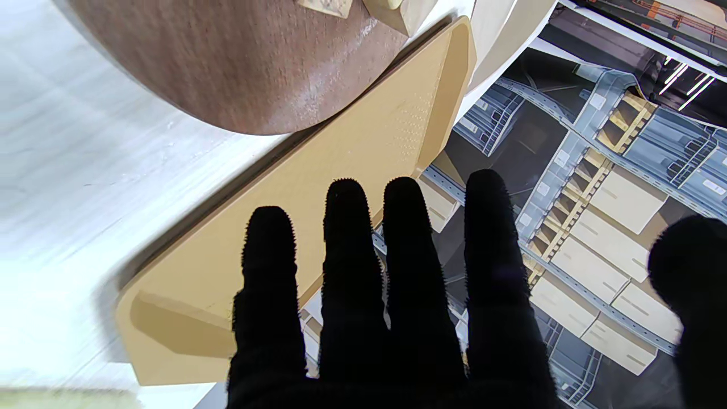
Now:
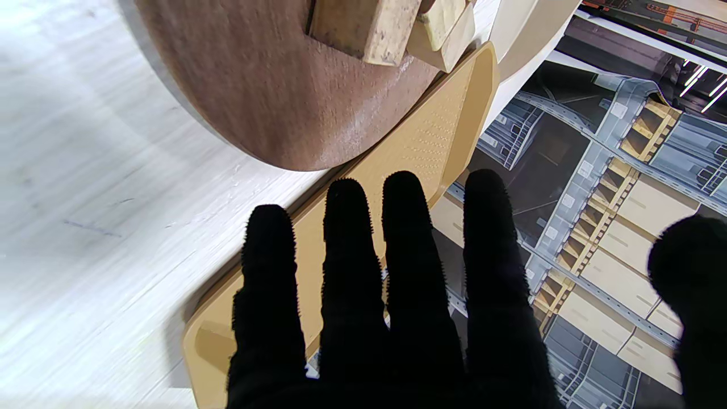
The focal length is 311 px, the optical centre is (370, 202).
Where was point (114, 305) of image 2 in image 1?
[26, 269]
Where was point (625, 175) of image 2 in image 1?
[599, 165]
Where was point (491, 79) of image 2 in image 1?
[467, 57]
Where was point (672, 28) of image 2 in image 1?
[655, 23]
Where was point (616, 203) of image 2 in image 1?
[589, 192]
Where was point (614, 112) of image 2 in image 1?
[592, 103]
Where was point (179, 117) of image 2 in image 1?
[89, 59]
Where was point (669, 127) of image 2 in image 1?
[644, 120]
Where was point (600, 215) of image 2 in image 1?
[573, 203]
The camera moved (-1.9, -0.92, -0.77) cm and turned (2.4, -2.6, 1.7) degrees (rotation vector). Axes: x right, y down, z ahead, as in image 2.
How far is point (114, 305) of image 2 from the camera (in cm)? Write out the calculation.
Match in image 1: (26, 269)
Lens distortion: too large to triangulate
Estimated depth ≈ 13.2 cm
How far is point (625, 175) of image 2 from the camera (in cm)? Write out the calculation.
Match in image 1: (599, 165)
Lens distortion: small
Without the rotation = (599, 165) rotated by (-2.4, 2.6, -1.7) degrees = (619, 170)
Disparity in x = 619 − 625 = -6 px, too small to triangulate
Estimated depth ≈ 59.7 cm
